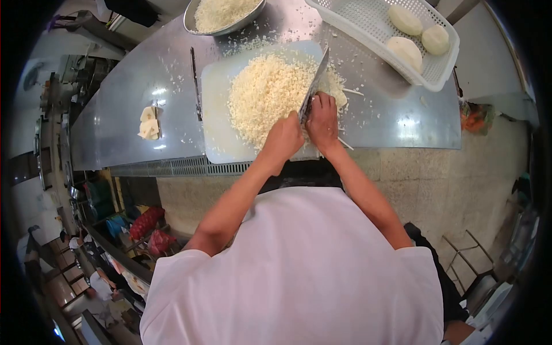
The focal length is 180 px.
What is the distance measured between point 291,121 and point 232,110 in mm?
225

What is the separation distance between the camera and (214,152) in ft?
1.749

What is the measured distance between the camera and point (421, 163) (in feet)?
3.731

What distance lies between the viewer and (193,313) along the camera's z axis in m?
0.124

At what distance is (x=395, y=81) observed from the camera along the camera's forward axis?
1.275ft

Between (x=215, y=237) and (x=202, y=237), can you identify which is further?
(x=215, y=237)

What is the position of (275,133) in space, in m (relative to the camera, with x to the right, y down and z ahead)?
(-0.001, -0.080, 0.355)

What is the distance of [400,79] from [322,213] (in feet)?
1.535

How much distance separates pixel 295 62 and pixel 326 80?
9.8 centimetres

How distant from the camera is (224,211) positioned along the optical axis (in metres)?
0.346

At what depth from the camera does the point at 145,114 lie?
1.867ft

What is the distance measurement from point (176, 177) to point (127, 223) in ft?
5.604

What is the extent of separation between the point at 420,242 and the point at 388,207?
1.476 m

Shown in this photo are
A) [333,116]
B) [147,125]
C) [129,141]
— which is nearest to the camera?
[333,116]

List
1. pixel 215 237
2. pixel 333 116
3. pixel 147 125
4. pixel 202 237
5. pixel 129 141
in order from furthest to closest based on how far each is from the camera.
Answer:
pixel 129 141
pixel 147 125
pixel 333 116
pixel 215 237
pixel 202 237

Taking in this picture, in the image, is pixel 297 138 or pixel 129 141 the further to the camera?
pixel 129 141

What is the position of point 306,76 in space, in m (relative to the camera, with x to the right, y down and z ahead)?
(0.083, -0.256, 0.419)

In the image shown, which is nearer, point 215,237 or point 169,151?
point 215,237

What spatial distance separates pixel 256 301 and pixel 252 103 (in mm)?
423

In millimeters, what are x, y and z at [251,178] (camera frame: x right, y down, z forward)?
(-48, 12, 350)

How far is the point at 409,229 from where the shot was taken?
4.239ft

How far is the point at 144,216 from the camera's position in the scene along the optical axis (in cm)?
179.5

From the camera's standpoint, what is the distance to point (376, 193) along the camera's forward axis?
34.4 centimetres
